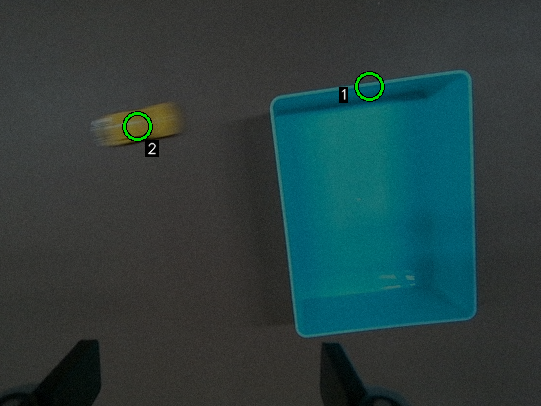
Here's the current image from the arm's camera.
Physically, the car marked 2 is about 14 cm in length.
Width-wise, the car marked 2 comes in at 5 cm.
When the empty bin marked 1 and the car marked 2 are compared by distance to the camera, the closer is the empty bin.
